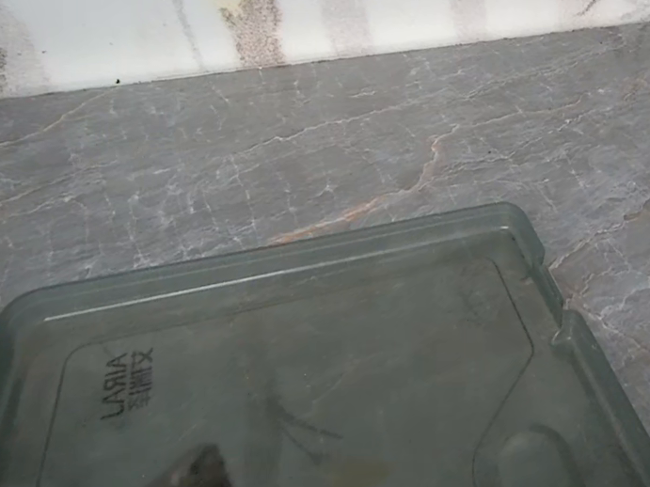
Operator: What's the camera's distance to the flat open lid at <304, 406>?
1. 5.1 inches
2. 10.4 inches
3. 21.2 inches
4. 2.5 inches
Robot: 2.
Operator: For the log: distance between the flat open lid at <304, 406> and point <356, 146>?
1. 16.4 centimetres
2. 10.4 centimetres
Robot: 1.
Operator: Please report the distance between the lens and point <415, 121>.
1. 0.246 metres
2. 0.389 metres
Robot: 2.
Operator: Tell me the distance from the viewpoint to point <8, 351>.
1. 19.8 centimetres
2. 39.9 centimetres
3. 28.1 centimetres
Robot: 3.
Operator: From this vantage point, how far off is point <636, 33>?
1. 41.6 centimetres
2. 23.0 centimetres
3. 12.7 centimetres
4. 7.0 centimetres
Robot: 1.
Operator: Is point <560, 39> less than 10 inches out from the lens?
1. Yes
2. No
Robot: 2.
